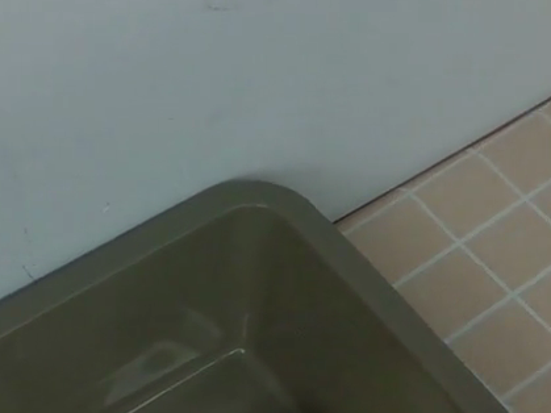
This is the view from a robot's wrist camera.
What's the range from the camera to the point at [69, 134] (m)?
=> 0.444 m
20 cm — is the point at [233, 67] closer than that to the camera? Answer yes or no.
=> no
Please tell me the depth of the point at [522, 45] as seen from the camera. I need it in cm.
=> 63.6 cm
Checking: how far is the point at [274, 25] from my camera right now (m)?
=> 0.481 m
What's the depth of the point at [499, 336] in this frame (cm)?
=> 60.3 cm
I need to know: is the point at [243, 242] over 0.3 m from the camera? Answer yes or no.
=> yes
